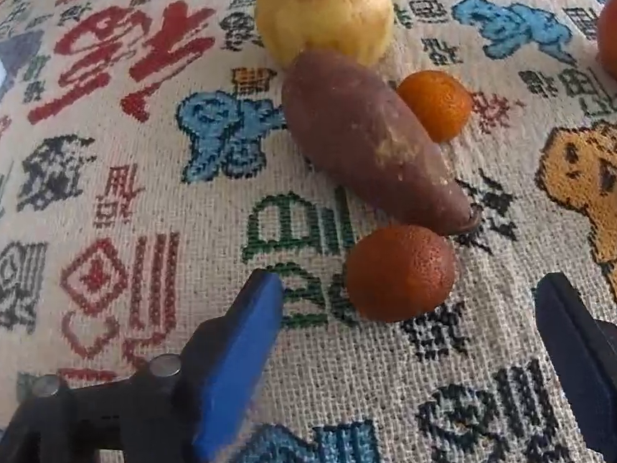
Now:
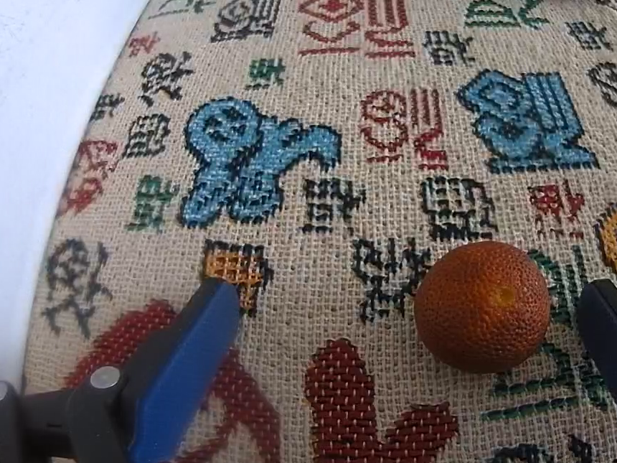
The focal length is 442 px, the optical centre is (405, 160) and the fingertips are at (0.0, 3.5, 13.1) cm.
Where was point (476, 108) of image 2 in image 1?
out of view
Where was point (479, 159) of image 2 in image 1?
out of view
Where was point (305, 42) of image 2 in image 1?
[63, 352]
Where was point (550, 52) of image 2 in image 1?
[365, 375]
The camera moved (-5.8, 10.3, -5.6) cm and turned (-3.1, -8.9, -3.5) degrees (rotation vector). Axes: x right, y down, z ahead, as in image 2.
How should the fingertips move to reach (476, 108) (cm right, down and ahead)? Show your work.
In image 1: out of view, so can't triangulate
Estimated depth ≈ 15.6 cm
Right of the camera = (x - centre x) · depth / focal length = (476 - 405) · 15.6 / 442 = 2.5 cm
Down from the camera = (y - centre y) · depth / focal length = (108 - 160) · 15.6 / 442 = -1.8 cm
Offset = (right, down, depth) - fingertips = (2.5, -1.8, 15.6) - (0.0, 3.5, 13.1) = (2.5, -5.3, 2.5) cm
Between the fingers? no
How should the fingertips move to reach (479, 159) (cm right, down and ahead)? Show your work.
In image 1: out of view, so can't triangulate
Estimated depth ≈ 14.2 cm
Right of the camera = (x - centre x) · depth / focal length = (479 - 405) · 14.2 / 442 = 2.4 cm
Down from the camera = (y - centre y) · depth / focal length = (159 - 160) · 14.2 / 442 = 0.0 cm
Offset = (right, down, depth) - fingertips = (2.4, 0.0, 14.2) - (0.0, 3.5, 13.1) = (2.4, -3.5, 1.1) cm
Between the fingers? no
